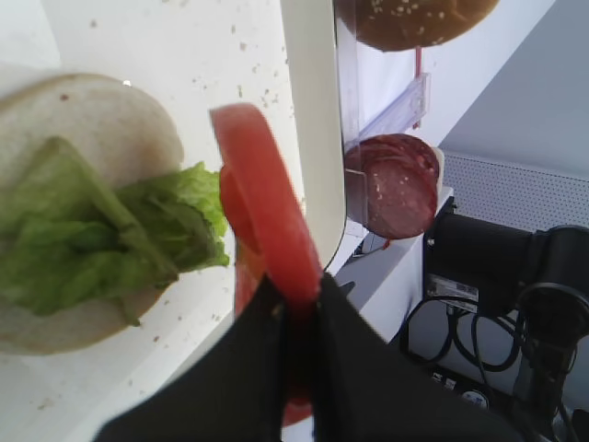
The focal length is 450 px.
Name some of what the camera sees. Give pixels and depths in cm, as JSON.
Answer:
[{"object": "lettuce", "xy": [102, 216], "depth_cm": 13.2}, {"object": "tomato slice", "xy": [262, 211], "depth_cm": 9.5}]

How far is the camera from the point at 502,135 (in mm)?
1670

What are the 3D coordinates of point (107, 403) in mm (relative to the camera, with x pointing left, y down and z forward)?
(76, 82, 183)

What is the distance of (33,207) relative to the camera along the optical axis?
118 mm

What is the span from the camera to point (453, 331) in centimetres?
52.5

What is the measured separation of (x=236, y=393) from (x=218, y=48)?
0.508ft

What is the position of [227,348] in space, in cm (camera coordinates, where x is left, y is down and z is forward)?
(1.2, 2.6, 7.9)

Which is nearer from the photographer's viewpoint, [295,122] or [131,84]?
[131,84]

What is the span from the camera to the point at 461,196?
1.776 meters

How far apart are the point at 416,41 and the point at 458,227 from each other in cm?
27.3

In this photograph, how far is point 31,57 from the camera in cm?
12.9

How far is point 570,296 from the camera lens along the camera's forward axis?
389mm

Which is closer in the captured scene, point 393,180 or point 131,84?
point 131,84

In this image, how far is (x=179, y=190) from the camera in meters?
0.160

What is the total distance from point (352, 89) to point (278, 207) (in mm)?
159

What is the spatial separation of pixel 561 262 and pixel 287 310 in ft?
1.284

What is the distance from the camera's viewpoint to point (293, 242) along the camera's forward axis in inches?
3.77

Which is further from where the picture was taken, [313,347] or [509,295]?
[509,295]
